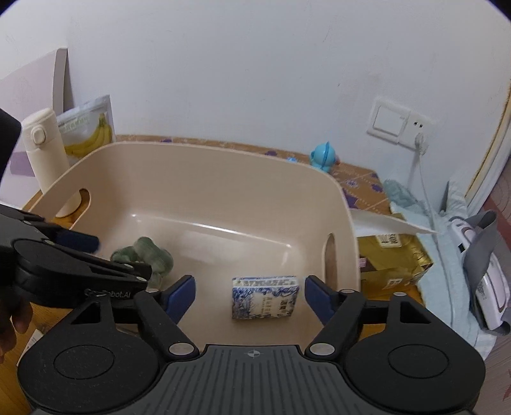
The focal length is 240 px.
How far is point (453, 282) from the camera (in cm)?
27.4
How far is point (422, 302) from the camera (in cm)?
26.4
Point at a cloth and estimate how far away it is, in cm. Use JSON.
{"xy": [444, 290], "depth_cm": 27.3}
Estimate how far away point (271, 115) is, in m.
0.476
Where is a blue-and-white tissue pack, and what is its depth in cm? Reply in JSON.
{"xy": [258, 297], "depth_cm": 21.3}
